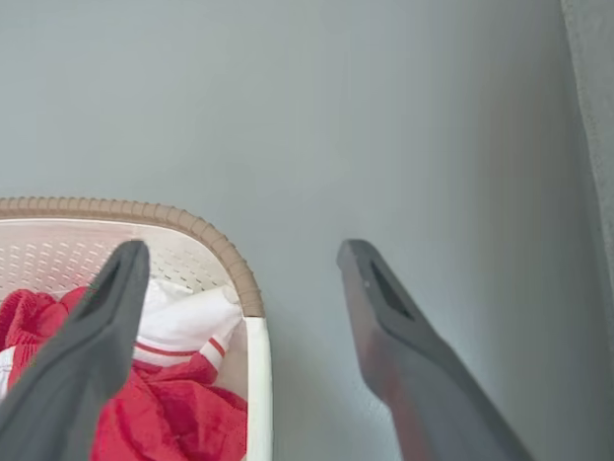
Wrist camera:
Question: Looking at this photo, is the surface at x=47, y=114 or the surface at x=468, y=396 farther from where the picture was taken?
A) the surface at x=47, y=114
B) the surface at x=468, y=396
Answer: A)

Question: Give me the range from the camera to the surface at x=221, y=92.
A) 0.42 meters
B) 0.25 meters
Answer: A)

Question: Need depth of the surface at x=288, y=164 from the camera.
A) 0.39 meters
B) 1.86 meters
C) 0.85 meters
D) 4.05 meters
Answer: A)

